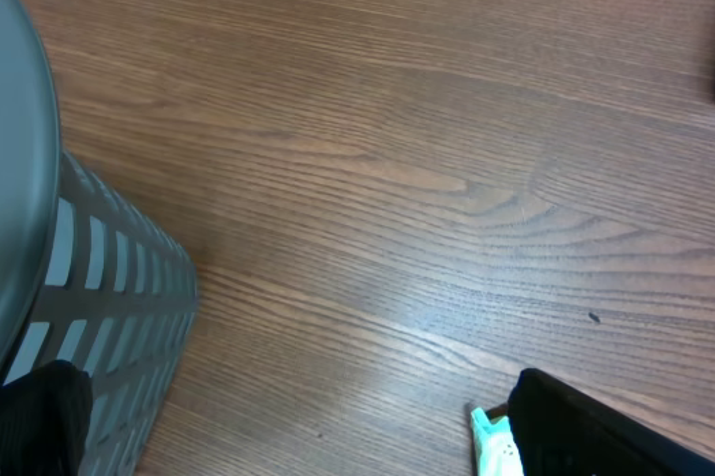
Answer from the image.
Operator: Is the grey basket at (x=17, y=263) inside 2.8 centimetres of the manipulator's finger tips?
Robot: No
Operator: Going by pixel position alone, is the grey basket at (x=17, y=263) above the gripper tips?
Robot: Yes
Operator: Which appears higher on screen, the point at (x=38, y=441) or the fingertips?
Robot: The fingertips
